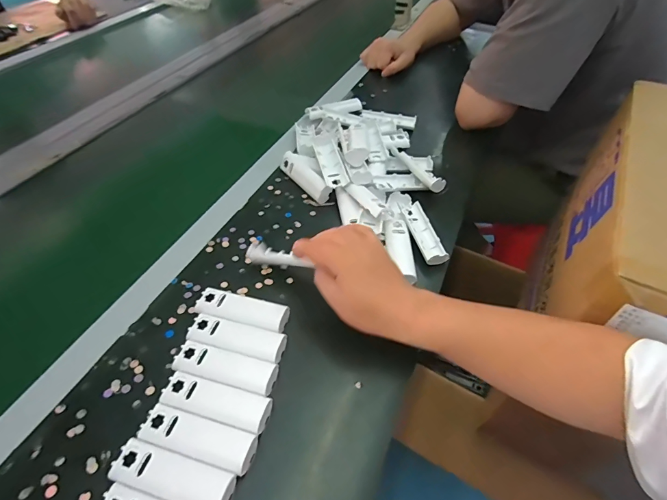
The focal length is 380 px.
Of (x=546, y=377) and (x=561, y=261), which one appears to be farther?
(x=561, y=261)

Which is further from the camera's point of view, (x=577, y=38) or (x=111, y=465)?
(x=577, y=38)

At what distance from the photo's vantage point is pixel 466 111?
0.704m

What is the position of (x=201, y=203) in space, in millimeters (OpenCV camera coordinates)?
(-275, -96, 796)

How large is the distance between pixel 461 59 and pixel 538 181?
456 mm

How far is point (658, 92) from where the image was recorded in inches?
22.92

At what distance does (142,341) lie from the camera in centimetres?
41.4

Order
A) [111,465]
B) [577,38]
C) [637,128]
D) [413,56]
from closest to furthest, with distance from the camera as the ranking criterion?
[111,465]
[637,128]
[577,38]
[413,56]

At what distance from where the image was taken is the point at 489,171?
92.0 cm

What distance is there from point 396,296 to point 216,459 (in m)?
0.213

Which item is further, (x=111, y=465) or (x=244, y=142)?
(x=244, y=142)

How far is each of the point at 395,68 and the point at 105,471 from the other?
0.872 m

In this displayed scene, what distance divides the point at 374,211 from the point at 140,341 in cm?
32.1

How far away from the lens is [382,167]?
60.9cm

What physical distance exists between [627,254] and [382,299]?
235mm

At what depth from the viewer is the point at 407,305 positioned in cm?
36.7

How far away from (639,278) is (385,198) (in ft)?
1.039

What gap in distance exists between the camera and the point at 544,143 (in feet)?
2.704

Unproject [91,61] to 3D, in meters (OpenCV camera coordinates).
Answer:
(-0.779, -0.607, 1.230)

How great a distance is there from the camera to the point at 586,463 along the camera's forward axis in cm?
58.5

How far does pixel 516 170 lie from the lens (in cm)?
90.0

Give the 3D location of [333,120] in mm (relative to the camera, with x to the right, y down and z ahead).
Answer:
(1, -240, 707)

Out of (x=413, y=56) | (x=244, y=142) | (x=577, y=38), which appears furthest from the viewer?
(x=413, y=56)
